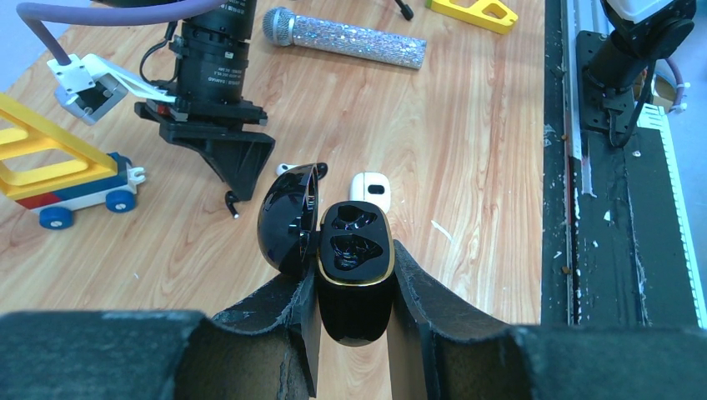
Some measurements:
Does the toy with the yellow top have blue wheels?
Yes, it does.
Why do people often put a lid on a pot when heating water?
The lid traps heat, so the water boils faster.
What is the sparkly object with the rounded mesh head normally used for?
Singing or speaking into
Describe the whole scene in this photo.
A gripper holds a glossy black case with an open lid and gold trim above a wood-grain surface. Around it are a toy with a yellow top, a sparkly silver microphone, a small white object and a black robot arm with a purple cable. Another piece of robotic equipment stands at the right, near a dark strip along the edge of the wood-grain surface.
